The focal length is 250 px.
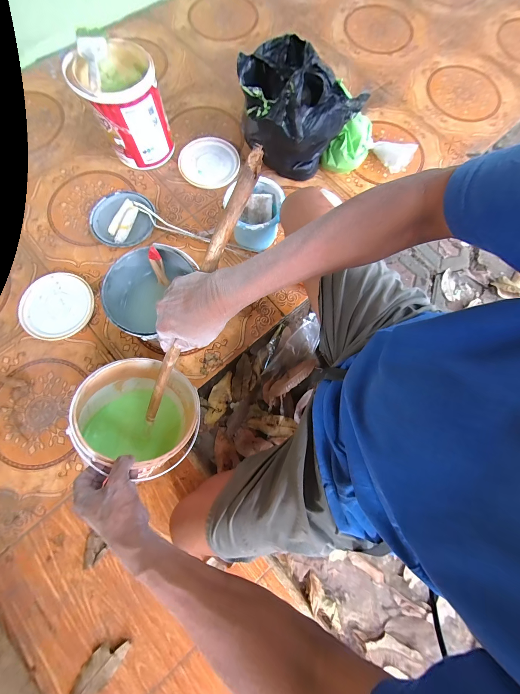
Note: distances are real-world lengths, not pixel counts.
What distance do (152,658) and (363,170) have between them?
1308mm

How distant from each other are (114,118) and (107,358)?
23.53 inches

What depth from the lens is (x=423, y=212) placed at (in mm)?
225

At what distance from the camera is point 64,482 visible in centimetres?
56.1

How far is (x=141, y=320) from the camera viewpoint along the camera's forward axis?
56.3cm

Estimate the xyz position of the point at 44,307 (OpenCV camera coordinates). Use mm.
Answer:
(-557, -103, 637)

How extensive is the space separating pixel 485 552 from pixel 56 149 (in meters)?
1.238

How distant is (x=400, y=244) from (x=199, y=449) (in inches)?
22.71

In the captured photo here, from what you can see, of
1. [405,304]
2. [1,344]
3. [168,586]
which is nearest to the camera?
[168,586]

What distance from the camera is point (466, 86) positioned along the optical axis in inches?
33.90

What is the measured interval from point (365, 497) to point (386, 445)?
9.3cm

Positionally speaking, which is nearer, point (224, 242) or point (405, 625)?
point (224, 242)

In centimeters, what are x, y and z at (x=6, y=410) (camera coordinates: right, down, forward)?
(-60.4, 15.1, 58.7)

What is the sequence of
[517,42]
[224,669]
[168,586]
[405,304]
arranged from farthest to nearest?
1. [517,42]
2. [405,304]
3. [168,586]
4. [224,669]

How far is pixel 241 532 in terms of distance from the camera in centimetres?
39.8

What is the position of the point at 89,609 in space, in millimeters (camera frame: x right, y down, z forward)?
(-351, 539, 506)

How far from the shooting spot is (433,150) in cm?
79.0

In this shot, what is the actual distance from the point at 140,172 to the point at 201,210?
229mm

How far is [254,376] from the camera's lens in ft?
2.088

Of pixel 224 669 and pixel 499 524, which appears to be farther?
pixel 224 669

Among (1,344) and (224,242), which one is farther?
(1,344)

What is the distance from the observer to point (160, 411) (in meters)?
0.527

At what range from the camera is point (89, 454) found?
0.339m
